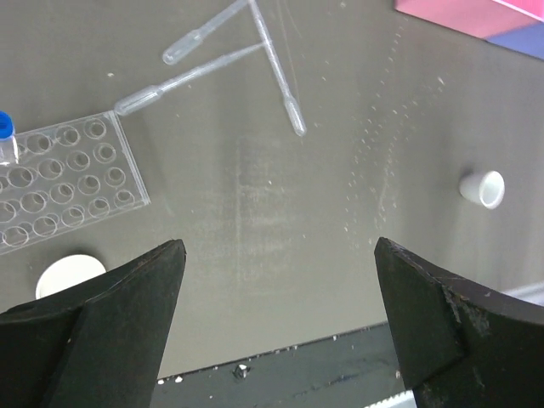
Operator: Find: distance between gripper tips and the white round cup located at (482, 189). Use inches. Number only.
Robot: 14.8
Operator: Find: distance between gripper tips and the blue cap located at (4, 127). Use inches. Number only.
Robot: 8.7
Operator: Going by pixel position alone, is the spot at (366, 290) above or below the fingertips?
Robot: below
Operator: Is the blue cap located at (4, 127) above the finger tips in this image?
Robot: yes
